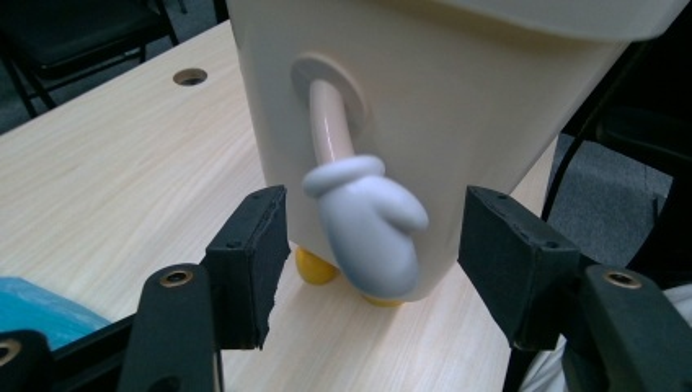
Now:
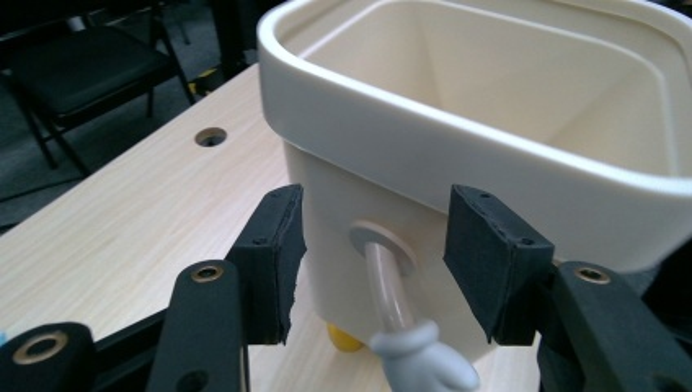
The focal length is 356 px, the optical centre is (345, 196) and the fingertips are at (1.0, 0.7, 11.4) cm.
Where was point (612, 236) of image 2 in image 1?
out of view
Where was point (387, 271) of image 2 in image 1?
[329, 107]
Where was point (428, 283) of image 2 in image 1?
[382, 138]
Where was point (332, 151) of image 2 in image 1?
out of view
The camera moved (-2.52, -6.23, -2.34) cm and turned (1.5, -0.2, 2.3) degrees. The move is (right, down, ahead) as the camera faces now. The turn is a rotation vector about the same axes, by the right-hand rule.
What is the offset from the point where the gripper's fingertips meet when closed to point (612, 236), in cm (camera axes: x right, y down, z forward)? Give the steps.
Same point in image 1: out of view, so can't triangulate
Depth ≈ 10.2 cm
Right of the camera ≈ 7.8 cm
Down from the camera ≈ 1.2 cm
Offset = (right, down, depth) − fingertips = (7.8, 1.2, 10.2) − (1.0, 0.7, 11.4) = (6.8, 0.5, -1.2) cm
Is that point where the fingertips would close? no
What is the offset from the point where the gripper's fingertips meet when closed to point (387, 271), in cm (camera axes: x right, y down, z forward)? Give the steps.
Same point in image 1: (329, 107)
Lens distortion: small
With the camera's turn undone = (329, 107) rotated by (-1.5, 0.2, -2.3) degrees = (327, 118)
Shift in y = 118 − 271 = -153 px
Pixels from centre = 118 − 196 = -78 px
Depth = (focal length × move down − pixels from centre × move ahead) / shift = (356 × (-6.23) − (-78) × (-2.34)) / (-153) = (-2217.88 − 182.52) / (-153) = -2400.4 / (-153) = 15.7 cm
Right of the camera = (x − centre x) × depth / focal length = (387 − 345) × 15.7 / 356 = 1.9 cm
Down from the camera = (y − centre y) × depth / focal length = (271 − 196) × 15.7 / 356 = 3.3 cm
Offset = (right, down, depth) − fingertips = (1.9, 3.3, 15.7) − (1.0, 0.7, 11.4) = (0.9, 2.6, 4.3) cm
Is that point where the fingertips would close? no
